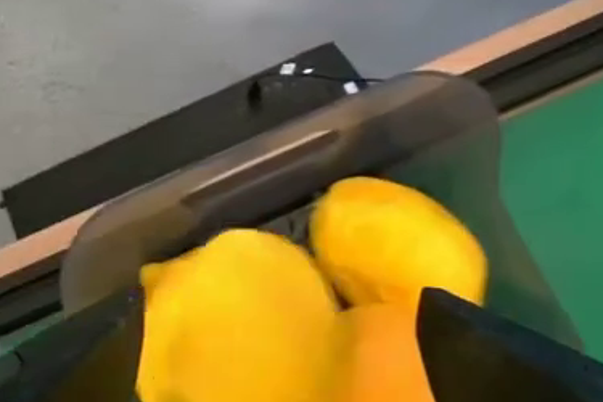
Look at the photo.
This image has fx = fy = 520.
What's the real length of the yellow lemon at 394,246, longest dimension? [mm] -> 56 mm
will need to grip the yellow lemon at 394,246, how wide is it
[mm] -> 39 mm
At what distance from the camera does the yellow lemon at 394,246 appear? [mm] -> 168 mm
